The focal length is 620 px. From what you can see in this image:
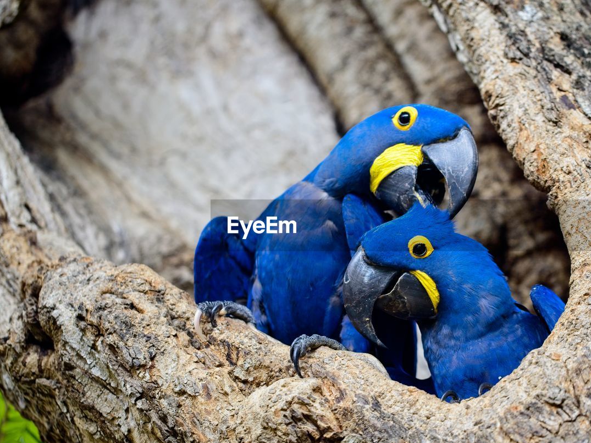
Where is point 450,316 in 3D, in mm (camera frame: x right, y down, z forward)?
(583, 357, 2316)

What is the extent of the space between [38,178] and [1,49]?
1153 millimetres

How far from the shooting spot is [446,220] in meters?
2.42

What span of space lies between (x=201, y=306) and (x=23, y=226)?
1225 mm

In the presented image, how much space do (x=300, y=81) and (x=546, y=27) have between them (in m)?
1.84

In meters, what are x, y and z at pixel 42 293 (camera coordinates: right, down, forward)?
(-0.99, 0.28, 2.47)

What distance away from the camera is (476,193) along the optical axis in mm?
3575

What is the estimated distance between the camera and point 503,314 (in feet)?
7.47

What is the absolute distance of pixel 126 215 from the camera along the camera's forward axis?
3.91 m

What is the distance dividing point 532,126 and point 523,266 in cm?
133

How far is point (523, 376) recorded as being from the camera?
1.73 m

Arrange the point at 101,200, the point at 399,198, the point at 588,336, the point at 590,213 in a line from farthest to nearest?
the point at 101,200 → the point at 399,198 → the point at 590,213 → the point at 588,336

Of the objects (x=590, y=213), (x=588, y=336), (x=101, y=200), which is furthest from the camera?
(x=101, y=200)

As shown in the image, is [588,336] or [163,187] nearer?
[588,336]

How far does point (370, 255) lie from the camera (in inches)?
90.5

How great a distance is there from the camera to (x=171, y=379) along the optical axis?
2.07 meters

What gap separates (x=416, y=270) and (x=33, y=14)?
325 centimetres

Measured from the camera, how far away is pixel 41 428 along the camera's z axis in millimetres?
2697

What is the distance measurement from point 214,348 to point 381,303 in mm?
639

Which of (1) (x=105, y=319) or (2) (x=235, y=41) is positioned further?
(2) (x=235, y=41)

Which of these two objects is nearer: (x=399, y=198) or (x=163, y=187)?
(x=399, y=198)

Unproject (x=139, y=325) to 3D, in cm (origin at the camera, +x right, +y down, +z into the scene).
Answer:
(-54, 36, 219)

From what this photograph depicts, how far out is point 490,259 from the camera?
2.44m
